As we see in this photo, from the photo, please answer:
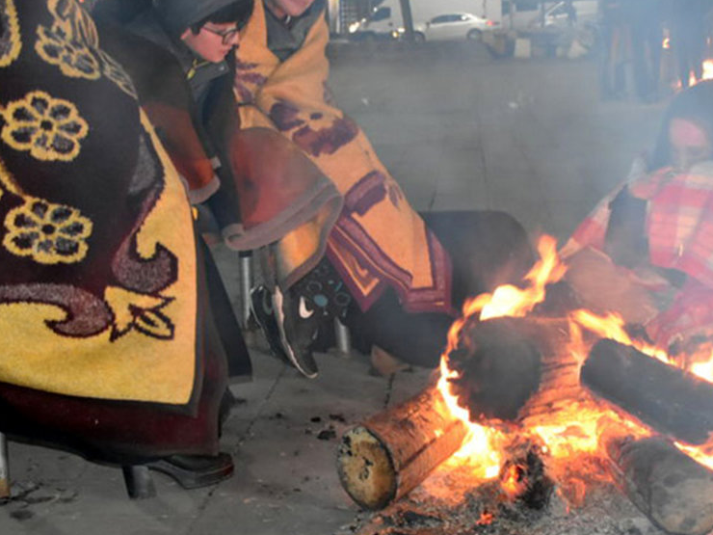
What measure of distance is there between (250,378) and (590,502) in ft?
3.70

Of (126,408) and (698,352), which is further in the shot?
(698,352)

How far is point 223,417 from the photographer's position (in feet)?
10.3

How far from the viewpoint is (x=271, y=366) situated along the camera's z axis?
13.6 ft

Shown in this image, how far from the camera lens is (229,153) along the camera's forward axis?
3683 mm

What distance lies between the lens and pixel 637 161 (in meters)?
4.09

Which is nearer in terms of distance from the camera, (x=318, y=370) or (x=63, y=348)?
(x=63, y=348)

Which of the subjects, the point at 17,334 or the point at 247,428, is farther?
the point at 247,428

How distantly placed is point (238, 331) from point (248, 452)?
1.19ft

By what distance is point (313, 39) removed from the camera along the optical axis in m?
4.12

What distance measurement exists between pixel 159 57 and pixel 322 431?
123 centimetres

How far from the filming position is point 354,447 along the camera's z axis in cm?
283

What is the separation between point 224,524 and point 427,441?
555 mm

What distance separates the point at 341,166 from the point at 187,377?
5.15ft

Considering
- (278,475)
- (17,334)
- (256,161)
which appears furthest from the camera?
(256,161)

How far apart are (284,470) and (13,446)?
841 millimetres

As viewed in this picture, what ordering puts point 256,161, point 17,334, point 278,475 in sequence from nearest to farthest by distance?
point 17,334, point 278,475, point 256,161

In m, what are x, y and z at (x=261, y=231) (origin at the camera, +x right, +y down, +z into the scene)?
(-0.32, -0.12, 3.78)

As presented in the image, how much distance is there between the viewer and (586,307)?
3.41 meters

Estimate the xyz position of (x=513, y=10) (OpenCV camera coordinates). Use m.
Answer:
(4.02, -6.61, 28.42)

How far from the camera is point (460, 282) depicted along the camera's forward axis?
4187 mm

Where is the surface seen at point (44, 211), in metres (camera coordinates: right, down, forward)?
(-0.71, -0.13, 2.55)

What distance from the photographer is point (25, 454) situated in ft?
10.7
